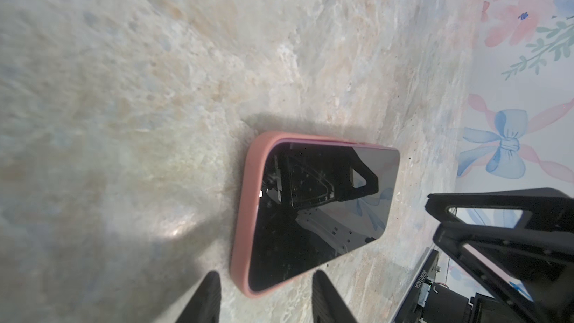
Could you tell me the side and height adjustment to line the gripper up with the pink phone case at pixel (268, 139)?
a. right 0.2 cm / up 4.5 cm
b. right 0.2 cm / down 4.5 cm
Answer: a
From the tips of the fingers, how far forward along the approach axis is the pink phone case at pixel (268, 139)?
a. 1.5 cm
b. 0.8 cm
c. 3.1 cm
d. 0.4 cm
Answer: c
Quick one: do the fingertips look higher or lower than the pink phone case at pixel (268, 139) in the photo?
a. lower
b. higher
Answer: a
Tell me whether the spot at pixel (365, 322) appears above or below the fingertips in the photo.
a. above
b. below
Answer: b
